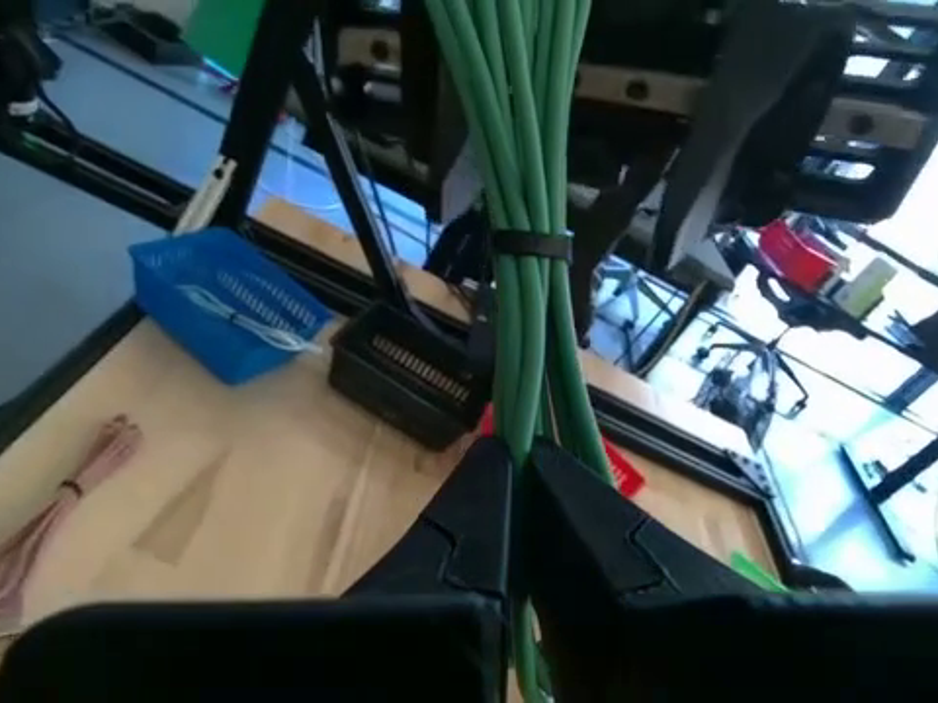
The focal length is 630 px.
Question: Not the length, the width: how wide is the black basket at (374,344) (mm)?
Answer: 156 mm

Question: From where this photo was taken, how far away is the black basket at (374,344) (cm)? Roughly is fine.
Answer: 67 cm

